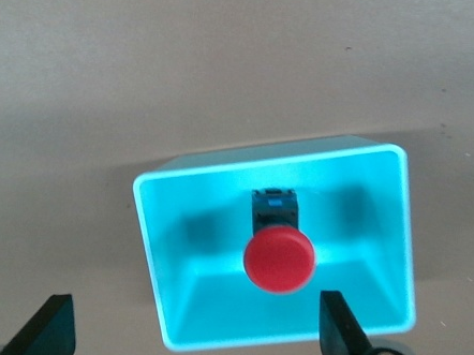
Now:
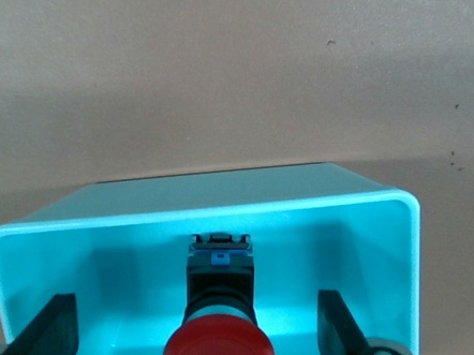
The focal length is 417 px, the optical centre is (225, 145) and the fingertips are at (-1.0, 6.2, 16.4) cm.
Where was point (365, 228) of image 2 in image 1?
[375, 180]
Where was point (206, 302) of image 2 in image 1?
[268, 225]
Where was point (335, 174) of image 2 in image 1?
[351, 140]
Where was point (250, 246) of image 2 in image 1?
[295, 195]
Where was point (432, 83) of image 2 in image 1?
[425, 74]
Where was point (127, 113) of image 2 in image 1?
[204, 104]
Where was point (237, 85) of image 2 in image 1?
[282, 81]
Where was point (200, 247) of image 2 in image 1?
[259, 196]
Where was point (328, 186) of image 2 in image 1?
[345, 145]
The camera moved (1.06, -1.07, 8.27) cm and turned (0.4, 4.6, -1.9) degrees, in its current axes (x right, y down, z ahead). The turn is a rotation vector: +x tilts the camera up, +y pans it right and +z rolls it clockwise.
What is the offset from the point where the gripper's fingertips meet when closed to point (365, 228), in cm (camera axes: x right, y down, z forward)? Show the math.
Match in image 1: (375, 180)
Lens distortion: small
Corrected for the turn = (375, 180) rotated by (-0.4, -4.6, 1.9) degrees = (337, 186)
Disparity in y = 186 − 228 = -42 px
Pixels from centre = 186 − 145 = 41 px
Depth = (focal length × move down − pixels from centre × move ahead) ÷ disparity = (417 × (-1.07) − 41 × 8.27) ÷ (-42) = (-446.19 − 339.07) ÷ (-42) = -785.26 ÷ (-42) = 18.7 cm
Right of the camera = (x − centre x) × depth ÷ focal length = (365 − 225) × 18.7 ÷ 417 = 6.3 cm
Down from the camera = (y − centre y) × depth ÷ focal length = (228 − 145) × 18.7 ÷ 417 = 3.7 cm
Offset = (right, down, depth) − fingertips = (6.3, 3.7, 18.7) − (-1.0, 6.2, 16.4) = (7.3, -2.5, 2.3) cm
Is that point where the fingertips would close? no
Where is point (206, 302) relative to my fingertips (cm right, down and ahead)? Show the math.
Match in image 1: (268, 225)
Lens distortion: small
Corrected for the turn = (268, 225) rotated by (-0.4, -4.6, 1.9) degrees = (232, 228)
Disparity in y = 228 − 302 = -74 px
Pixels from centre = 228 − 145 = 83 px
Depth = (focal length × move down − pixels from centre × move ahead) ÷ disparity = (417 × (-1.07) − 83 × 8.27) ÷ (-74) = (-446.19 − 686.41) ÷ (-74) = -1132.6 ÷ (-74) = 15.3 cm
Right of the camera = (x − centre x) × depth ÷ focal length = (206 − 225) × 15.3 ÷ 417 = -0.7 cm
Down from the camera = (y − centre y) × depth ÷ focal length = (302 − 145) × 15.3 ÷ 417 = 5.8 cm
Offset = (right, down, depth) − fingertips = (-0.7, 5.8, 15.3) − (-1.0, 6.2, 16.4) = (0.3, -0.4, -1.1) cm
Is that point where the fingertips would close? yes
